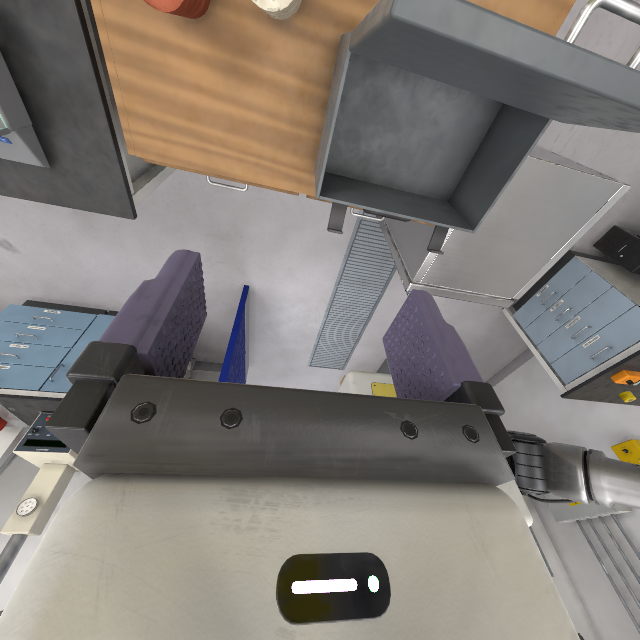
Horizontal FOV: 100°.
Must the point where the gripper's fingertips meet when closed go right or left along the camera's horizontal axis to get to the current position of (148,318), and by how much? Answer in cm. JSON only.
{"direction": "left", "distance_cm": 4.5}

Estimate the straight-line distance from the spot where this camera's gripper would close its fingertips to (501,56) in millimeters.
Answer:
323

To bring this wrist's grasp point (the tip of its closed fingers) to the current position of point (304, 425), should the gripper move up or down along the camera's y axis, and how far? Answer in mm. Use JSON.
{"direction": "down", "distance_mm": 33}

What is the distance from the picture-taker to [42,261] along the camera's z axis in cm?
198.0

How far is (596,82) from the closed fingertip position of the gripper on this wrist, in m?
0.390

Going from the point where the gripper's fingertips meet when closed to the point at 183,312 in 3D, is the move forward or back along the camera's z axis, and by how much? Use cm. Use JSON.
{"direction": "back", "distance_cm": 3.5}

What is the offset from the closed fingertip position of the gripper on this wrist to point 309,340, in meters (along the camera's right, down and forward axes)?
(-0.101, 0.219, 2.603)

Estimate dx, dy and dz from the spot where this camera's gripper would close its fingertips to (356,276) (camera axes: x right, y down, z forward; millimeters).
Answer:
(304, -346, 2036)

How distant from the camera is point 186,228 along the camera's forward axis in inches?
72.08

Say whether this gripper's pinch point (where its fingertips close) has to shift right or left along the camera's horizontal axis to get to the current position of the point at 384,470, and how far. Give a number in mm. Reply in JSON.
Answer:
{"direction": "right", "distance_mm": 21}

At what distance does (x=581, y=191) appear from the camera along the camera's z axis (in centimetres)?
89.4

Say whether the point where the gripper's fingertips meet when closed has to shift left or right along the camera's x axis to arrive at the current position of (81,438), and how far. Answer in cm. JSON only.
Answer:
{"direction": "left", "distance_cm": 4.8}

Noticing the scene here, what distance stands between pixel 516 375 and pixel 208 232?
3.477 metres

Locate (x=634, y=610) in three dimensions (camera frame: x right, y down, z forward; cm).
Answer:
(225.6, 208.4, 190.8)

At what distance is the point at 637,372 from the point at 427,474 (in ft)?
8.170

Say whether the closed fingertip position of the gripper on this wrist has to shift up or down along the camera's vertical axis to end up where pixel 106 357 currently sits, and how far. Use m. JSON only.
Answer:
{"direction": "down", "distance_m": 0.018}

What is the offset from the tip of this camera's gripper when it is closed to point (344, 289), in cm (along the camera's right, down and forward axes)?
(21.5, -25.1, 213.0)

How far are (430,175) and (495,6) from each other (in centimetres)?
32.9

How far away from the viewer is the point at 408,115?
2.245 feet

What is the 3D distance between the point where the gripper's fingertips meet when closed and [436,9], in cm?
29.7
